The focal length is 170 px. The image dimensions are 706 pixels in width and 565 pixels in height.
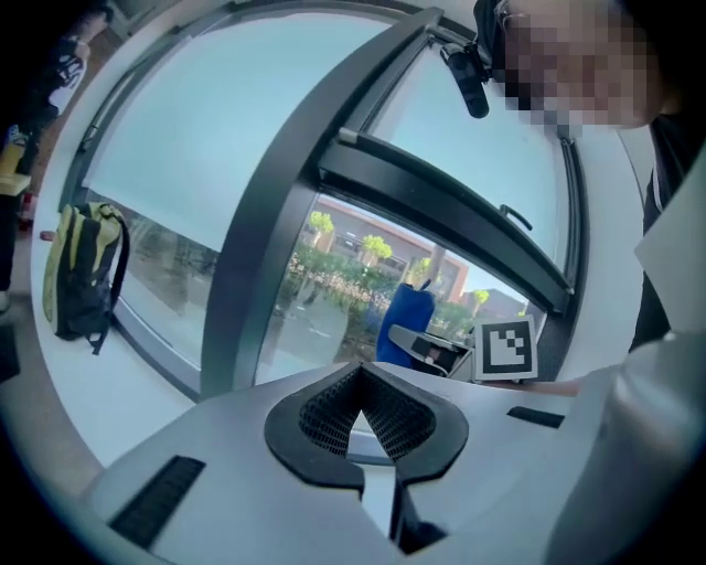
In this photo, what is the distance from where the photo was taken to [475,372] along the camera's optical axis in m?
0.129

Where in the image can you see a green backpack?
[76,269]

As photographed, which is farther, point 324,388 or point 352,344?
point 352,344

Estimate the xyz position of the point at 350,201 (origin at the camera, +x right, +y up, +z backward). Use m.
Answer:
(-0.014, 0.180, -0.357)

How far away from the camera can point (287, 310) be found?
38.2 cm

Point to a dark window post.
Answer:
(275, 232)

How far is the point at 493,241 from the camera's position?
306 millimetres

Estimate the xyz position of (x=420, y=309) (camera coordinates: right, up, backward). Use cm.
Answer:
(9.5, -4.3, -23.3)

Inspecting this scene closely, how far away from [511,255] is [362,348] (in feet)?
1.449

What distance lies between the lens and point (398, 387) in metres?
0.072

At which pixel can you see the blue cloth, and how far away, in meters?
[403,322], 0.236 meters

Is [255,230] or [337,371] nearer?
[337,371]

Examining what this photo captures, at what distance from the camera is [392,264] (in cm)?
40.2

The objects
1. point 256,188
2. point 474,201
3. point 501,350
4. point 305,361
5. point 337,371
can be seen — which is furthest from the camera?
point 305,361

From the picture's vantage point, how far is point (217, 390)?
23.4 centimetres

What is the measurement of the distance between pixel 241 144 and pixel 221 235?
0.237 meters

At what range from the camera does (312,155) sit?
224 mm

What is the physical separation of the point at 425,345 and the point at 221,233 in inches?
18.50

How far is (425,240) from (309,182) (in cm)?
29.5

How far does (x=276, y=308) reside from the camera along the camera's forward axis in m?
0.374
